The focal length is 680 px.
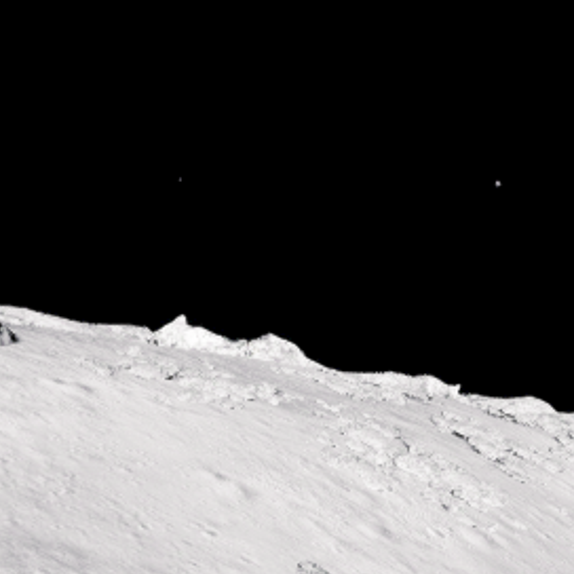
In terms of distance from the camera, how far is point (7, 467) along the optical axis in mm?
17681

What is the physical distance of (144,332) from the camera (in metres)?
44.8

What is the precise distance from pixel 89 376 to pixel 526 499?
19666 millimetres

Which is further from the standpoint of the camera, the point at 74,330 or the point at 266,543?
the point at 74,330

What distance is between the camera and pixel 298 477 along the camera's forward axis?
2309 centimetres

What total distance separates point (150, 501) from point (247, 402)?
1203cm

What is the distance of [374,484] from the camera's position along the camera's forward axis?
24129 millimetres

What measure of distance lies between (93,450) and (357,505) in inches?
354

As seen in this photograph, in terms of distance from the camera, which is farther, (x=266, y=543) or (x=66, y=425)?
(x=66, y=425)

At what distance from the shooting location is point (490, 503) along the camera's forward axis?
84.6 feet

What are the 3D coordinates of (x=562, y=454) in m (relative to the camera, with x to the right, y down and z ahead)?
(17.28, 10.80, 41.41)

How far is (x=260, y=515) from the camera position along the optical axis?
763 inches

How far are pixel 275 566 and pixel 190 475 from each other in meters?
5.08

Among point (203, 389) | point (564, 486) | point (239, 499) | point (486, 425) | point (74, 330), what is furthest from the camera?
point (486, 425)

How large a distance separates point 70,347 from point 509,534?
21162 millimetres

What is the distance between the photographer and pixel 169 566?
15.1m

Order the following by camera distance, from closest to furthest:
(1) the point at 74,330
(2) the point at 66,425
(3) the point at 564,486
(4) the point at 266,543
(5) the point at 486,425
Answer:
(4) the point at 266,543 → (2) the point at 66,425 → (3) the point at 564,486 → (1) the point at 74,330 → (5) the point at 486,425

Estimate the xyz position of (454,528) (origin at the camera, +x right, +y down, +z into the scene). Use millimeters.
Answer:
(5962, 8710, 23007)

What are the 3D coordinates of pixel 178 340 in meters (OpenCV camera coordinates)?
(-7.14, 3.88, 44.11)

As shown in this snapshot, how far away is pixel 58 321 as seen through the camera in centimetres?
3951

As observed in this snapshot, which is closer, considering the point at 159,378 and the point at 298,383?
the point at 159,378

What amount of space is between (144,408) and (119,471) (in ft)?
20.7

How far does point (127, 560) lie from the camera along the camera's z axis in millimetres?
14731
